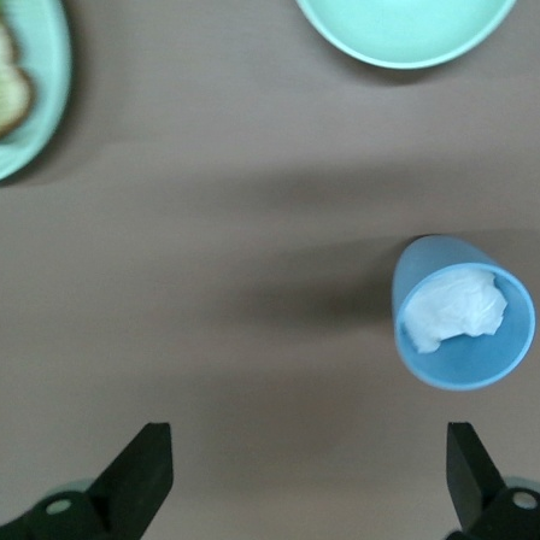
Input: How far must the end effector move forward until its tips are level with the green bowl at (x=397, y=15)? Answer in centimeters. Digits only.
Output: 15
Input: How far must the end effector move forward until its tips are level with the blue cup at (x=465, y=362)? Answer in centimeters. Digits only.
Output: 13
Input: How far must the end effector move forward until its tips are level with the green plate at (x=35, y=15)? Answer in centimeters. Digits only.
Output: 15
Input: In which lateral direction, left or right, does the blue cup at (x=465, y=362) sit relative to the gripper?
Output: right
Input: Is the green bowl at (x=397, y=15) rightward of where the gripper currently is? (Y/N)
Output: Y
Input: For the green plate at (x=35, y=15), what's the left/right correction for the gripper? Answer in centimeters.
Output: 19 left
